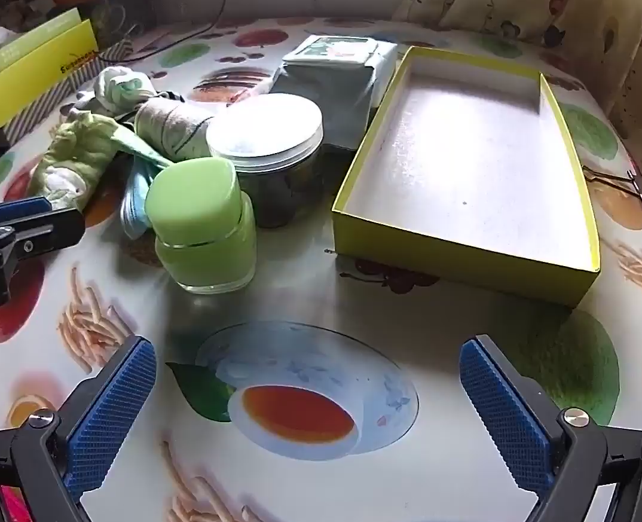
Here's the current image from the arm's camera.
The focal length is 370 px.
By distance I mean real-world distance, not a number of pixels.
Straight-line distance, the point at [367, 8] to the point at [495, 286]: 611 millimeters.
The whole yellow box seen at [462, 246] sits 172 millimeters from the camera.
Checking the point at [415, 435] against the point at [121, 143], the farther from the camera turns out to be the point at [121, 143].
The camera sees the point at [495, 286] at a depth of 186 millimeters.
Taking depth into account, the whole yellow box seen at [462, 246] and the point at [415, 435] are 92 millimeters apart.
